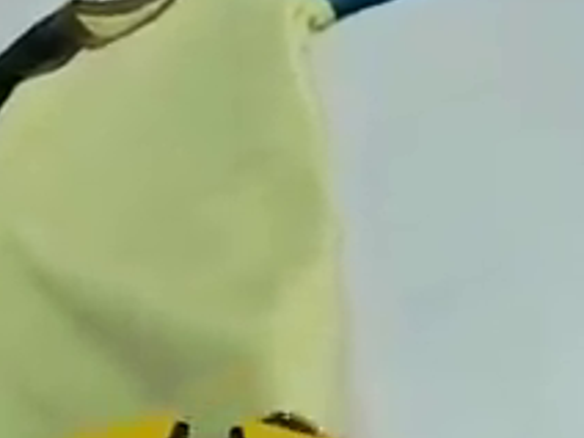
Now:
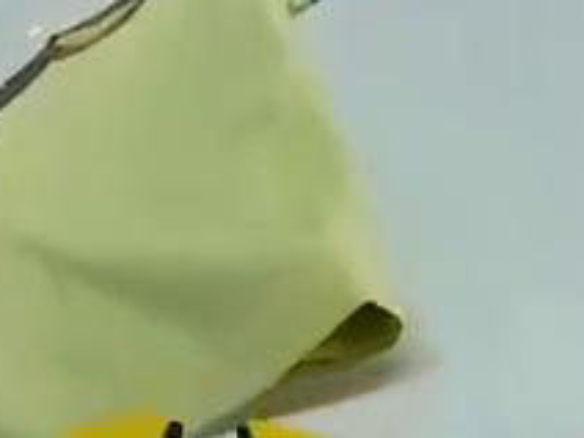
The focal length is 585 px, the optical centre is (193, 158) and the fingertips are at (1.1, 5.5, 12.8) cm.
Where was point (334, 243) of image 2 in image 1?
[284, 323]
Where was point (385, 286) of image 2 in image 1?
[325, 375]
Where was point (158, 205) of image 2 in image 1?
[141, 230]
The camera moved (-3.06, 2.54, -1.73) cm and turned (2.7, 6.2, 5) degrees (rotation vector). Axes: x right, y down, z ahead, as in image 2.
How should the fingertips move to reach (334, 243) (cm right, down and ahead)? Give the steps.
Same point in image 1: (284, 323)
Lens distortion: small
With the camera's turn undone = (284, 323) rotated by (-2.7, -6.2, -5) degrees = (236, 345)
Shift in y = 345 - 243 = 102 px
Pixels from centre = 345 - 158 = 187 px
Depth = (focal length * move down - pixels from centre * move ahead) / shift = (585 * 2.54 - 187 * (-1.73)) / 102 = (1485.9 - (-323.51)) / 102 = 1809.41 / 102 = 17.7 cm
Right of the camera = (x - centre x) * depth / focal length = (334 - 193) * 17.7 / 585 = 4.3 cm
Down from the camera = (y - centre y) * depth / focal length = (243 - 158) * 17.7 / 585 = 2.6 cm
Offset = (right, down, depth) - fingertips = (4.3, 2.6, 17.7) - (1.1, 5.5, 12.8) = (3.2, -2.9, 4.9) cm
Between the fingers? no
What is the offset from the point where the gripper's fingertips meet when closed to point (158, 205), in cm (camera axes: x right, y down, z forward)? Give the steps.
Same point in image 1: (141, 230)
Lens distortion: small
With the camera's turn undone = (141, 230) rotated by (-2.7, -6.2, -5) degrees = (84, 267)
Shift in x = 84 - 158 = -74 px
Pixels from centre = 84 - 193 = -109 px
Depth = (focal length * move right - pixels from centre * move ahead) / shift = (585 * (-3.06) - (-109) * (-1.73)) / (-74) = (-1790.1 - 188.57) / (-74) = -1978.67 / (-74) = 26.7 cm
Right of the camera = (x - centre x) * depth / focal length = (158 - 193) * 26.7 / 585 = -1.6 cm
Down from the camera = (y - centre y) * depth / focal length = (205 - 158) * 26.7 / 585 = 2.1 cm
Offset = (right, down, depth) - fingertips = (-1.6, 2.1, 26.7) - (1.1, 5.5, 12.8) = (-2.7, -3.4, 13.9) cm
Between the fingers? no
